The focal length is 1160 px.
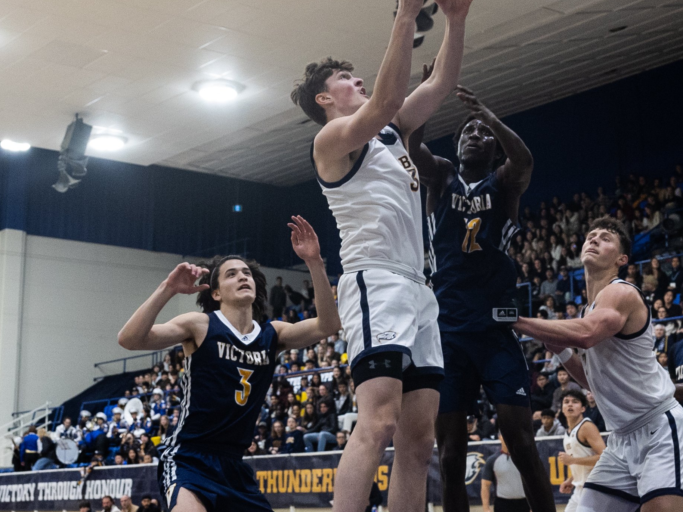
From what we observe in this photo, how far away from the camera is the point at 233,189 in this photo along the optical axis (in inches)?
1215

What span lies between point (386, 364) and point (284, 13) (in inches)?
502

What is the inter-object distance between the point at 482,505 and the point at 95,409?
15348 mm

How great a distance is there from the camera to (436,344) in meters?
4.64

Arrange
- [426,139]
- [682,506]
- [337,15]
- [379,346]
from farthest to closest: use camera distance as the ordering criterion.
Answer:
[426,139] > [337,15] > [682,506] > [379,346]

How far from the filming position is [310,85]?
4844 millimetres

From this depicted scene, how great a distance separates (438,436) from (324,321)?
29.1 inches

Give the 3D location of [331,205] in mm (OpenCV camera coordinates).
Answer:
(-45, -196, 4629)

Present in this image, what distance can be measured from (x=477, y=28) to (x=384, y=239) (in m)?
14.2

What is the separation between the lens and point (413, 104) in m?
4.60

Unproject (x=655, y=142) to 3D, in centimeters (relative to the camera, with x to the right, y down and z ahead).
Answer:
(585, -208, 2266)

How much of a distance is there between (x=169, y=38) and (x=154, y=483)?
7695 millimetres

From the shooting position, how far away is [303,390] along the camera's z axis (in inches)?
846

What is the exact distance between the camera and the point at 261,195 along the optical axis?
99.8 ft

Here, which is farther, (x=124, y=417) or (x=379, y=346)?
(x=124, y=417)

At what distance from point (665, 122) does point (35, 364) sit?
16.0 m

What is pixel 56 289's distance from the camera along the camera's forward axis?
96.7 ft

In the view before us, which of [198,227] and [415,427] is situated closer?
[415,427]

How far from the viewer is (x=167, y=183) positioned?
1207 inches

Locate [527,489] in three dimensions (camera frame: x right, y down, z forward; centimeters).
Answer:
(85, 108, 539)

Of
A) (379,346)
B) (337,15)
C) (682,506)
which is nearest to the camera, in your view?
(379,346)

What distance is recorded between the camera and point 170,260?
30692mm

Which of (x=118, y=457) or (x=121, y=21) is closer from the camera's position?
(x=121, y=21)
